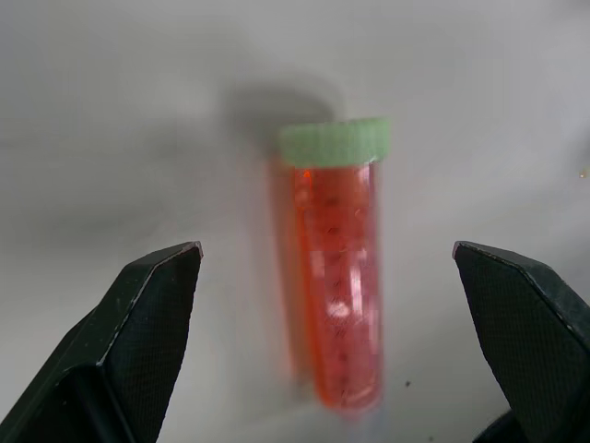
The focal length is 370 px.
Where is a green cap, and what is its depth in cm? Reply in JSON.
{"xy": [355, 142], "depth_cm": 11.0}
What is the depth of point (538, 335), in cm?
6.7
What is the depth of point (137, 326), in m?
0.07
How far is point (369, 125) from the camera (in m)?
0.11
